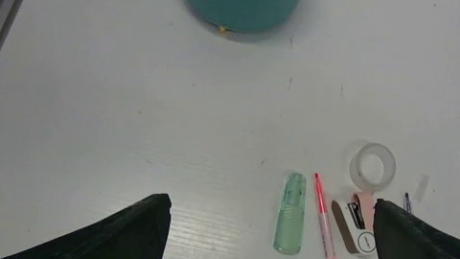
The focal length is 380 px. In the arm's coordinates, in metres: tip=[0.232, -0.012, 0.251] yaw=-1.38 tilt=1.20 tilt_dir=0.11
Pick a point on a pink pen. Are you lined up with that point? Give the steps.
Pink pen: at (325, 242)
Going straight down, the gripper lands at: (225, 252)
Offset right in the image: about 0.103 m
Offset up in the image: about 0.014 m
Image right, in the arm's axes = (cos(yaw), sin(yaw)) = (cos(-1.38), sin(-1.38)) = (0.190, -0.982)
Image up, in the arm's axes = (-sin(yaw), cos(yaw)) = (0.982, 0.190)
Move = offset right * image right + offset up * image up = 0.103 * (0.190, -0.982) + 0.014 * (0.982, 0.190) = (0.033, -0.098) m
New position = tip + move = (0.232, -0.012) + (0.033, -0.098) = (0.265, -0.110) m
Length of the move = sqrt(0.033^2 + (-0.098)^2) = 0.103 m
Lined up (within 0.02 m)? 0.103 >= 0.02, so no
